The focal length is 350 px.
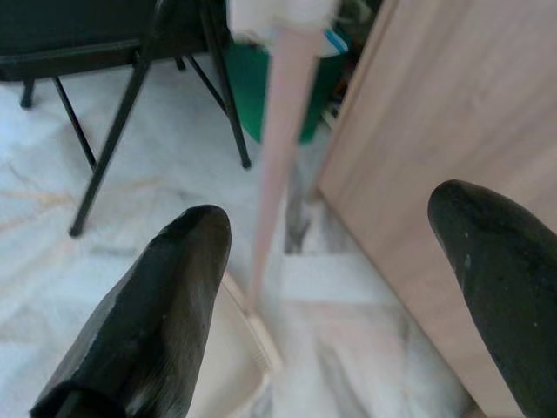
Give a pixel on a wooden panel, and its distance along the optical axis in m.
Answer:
(434,157), 0.529 m

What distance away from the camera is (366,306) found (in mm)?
823

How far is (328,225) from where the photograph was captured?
0.911m

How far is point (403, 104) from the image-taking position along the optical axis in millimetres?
540

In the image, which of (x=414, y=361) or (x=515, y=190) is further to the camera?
(x=414, y=361)

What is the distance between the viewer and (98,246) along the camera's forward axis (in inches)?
30.55

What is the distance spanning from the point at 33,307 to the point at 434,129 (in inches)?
31.52

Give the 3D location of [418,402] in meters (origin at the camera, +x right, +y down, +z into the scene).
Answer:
(0.289, 0.417, 0.738)

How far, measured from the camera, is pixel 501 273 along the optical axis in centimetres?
7.0

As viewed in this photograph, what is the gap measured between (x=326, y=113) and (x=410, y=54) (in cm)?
52.0

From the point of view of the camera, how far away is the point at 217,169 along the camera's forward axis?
92.5 cm

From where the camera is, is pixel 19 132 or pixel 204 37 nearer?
pixel 204 37

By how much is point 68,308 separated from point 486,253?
0.810 meters

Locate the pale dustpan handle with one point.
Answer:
[280, 148]

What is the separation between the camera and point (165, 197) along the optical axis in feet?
2.821

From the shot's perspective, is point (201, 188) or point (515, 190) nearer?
point (515, 190)

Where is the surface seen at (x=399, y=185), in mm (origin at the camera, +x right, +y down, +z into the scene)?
(209, -35, 622)

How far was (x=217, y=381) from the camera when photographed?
2.198 ft

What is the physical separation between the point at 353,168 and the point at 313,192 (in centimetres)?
19.2
